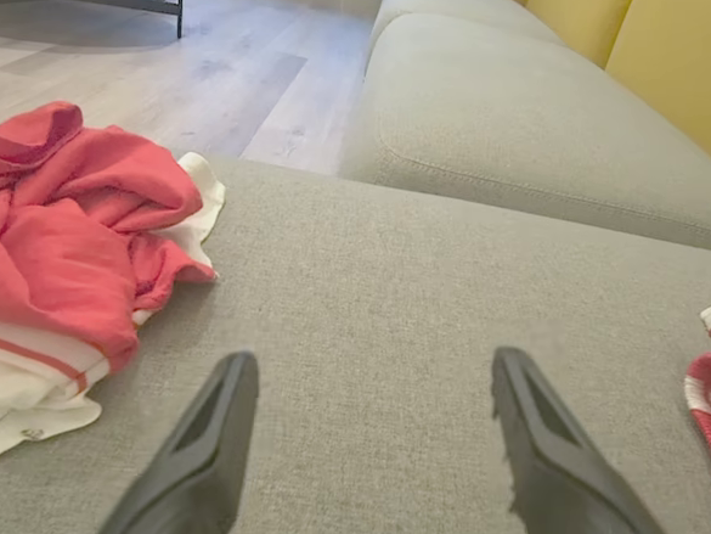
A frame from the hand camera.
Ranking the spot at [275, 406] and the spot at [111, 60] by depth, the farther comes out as the spot at [111, 60].
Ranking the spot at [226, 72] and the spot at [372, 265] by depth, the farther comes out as the spot at [226, 72].
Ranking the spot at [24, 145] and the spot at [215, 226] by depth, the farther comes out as the spot at [215, 226].
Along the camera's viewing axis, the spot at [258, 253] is 35.7 cm out.
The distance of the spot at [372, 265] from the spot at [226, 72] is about 189.0 cm.
